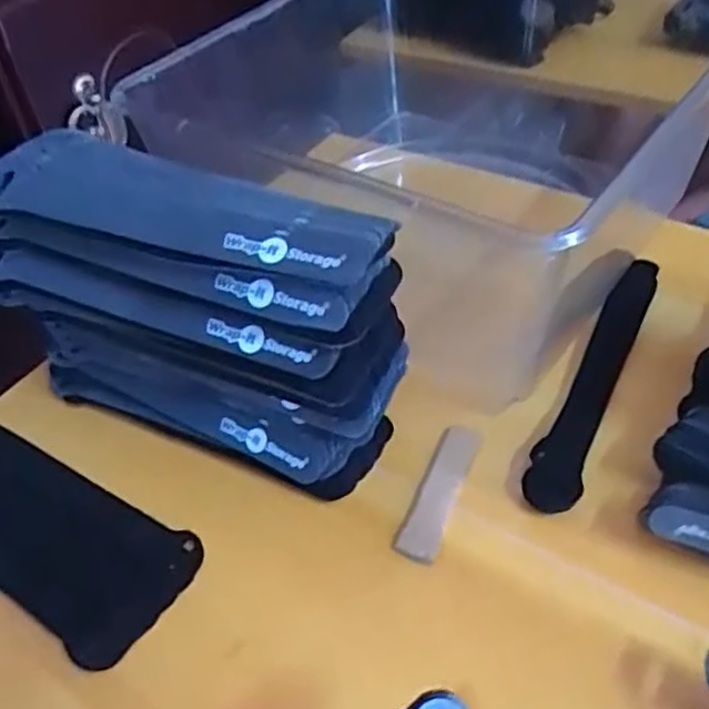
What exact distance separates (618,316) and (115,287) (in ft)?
1.000

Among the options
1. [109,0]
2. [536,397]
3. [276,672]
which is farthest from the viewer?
[109,0]

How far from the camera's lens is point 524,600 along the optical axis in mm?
344

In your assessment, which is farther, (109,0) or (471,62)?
(471,62)

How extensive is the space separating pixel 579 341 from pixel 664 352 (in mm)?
54

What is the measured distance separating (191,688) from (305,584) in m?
0.070

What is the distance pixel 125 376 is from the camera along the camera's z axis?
43.3 cm

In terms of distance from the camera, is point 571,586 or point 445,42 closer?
point 571,586

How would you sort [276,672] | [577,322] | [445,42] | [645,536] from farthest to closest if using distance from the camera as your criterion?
[445,42], [577,322], [645,536], [276,672]

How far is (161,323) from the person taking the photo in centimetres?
36.0

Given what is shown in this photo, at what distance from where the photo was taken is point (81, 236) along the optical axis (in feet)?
1.165

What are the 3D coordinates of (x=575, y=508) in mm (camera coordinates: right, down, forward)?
(113, 79, 374)

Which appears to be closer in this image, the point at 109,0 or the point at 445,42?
the point at 109,0

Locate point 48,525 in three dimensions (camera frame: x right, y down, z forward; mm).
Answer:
(-165, 92, 394)

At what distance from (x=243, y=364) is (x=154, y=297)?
0.176 feet

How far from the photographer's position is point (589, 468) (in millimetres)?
395

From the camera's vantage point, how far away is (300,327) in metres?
0.333

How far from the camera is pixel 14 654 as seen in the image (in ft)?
1.149

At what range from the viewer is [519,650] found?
32.8cm

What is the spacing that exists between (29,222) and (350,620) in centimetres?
24.7

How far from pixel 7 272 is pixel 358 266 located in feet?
0.628

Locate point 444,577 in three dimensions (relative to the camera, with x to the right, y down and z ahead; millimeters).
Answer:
(44, 109, 358)

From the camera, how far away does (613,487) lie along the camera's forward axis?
1.280 ft
